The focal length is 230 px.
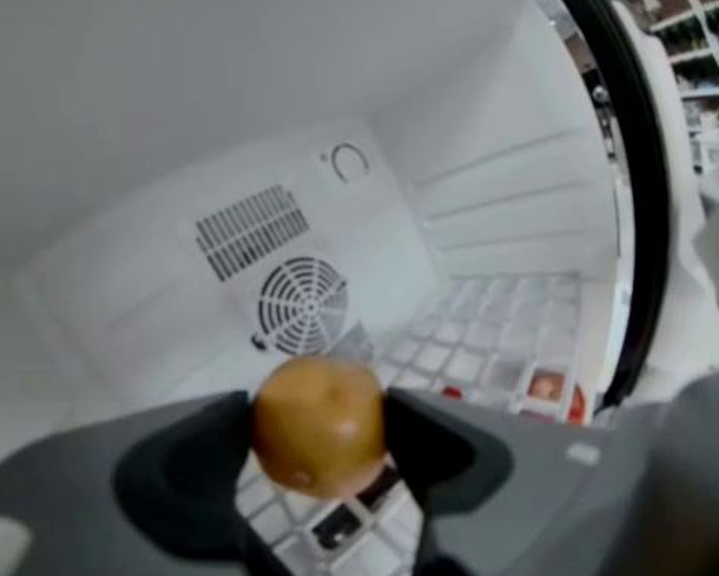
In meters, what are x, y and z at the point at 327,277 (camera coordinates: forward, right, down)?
(0.184, -0.026, -0.009)

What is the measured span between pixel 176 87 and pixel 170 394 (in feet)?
0.597

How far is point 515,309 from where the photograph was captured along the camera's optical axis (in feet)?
0.636

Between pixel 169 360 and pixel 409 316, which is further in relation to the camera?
pixel 409 316

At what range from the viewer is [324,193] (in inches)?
7.59

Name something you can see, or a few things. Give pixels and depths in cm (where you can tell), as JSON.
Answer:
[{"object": "round fan grille", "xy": [301, 301], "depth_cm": 16.7}, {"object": "orange", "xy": [318, 426], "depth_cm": 7.4}, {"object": "white wire shelf", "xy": [495, 318]}]

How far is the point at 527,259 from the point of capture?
207 millimetres

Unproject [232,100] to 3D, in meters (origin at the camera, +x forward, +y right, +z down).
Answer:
(0.089, -0.065, -0.105)

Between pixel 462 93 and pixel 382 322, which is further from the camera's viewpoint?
pixel 382 322

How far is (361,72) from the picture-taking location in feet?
0.424

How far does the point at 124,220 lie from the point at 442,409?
19.6 centimetres

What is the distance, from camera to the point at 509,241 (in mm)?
210

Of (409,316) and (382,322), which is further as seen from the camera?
(409,316)

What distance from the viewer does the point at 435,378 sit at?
16.9cm

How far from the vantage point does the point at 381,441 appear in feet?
0.280

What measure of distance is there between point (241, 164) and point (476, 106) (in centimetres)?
20.0

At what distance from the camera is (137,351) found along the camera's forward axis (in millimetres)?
102

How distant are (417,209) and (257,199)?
17.8cm
